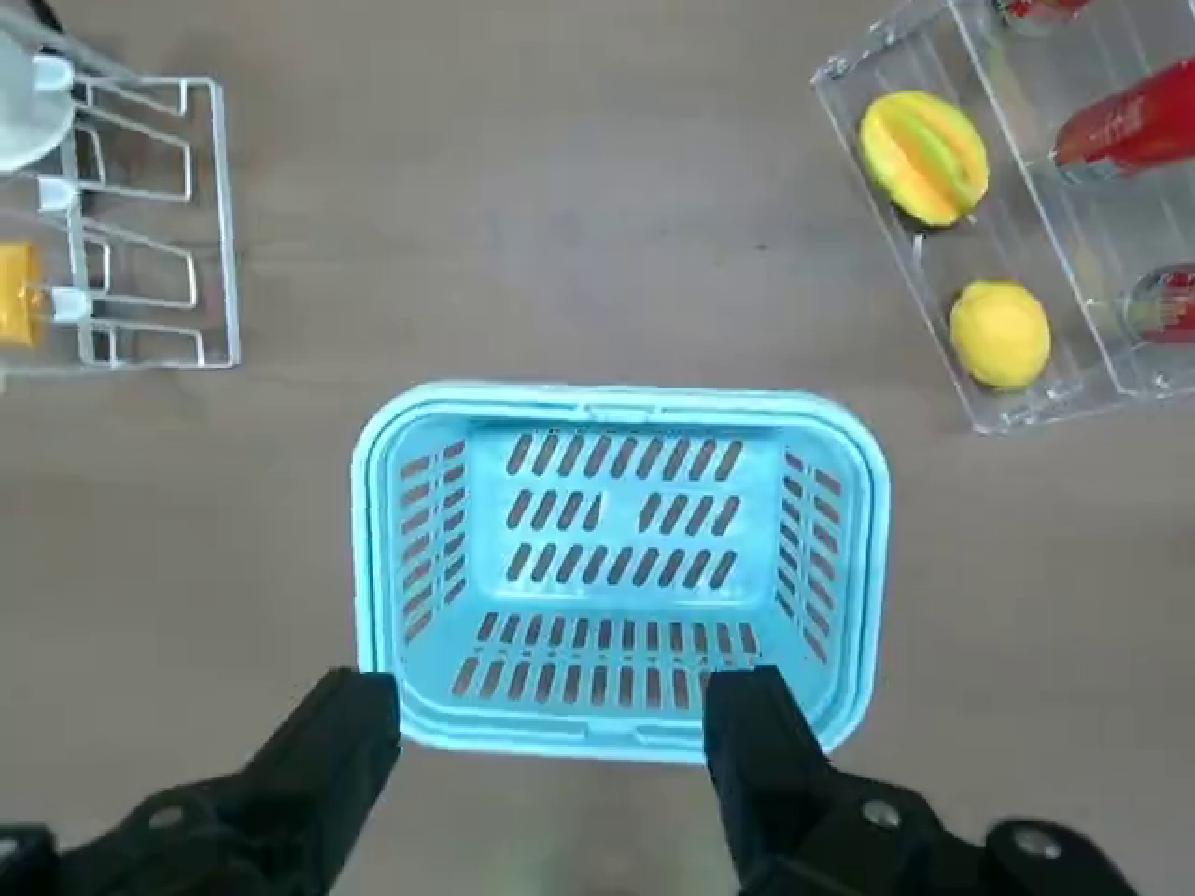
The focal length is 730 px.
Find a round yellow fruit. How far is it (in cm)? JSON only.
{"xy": [1001, 335], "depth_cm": 51.9}
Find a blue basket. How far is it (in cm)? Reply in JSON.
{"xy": [618, 404], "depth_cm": 42.4}
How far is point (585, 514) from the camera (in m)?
0.618
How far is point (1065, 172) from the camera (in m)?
0.472
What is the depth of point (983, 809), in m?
0.641
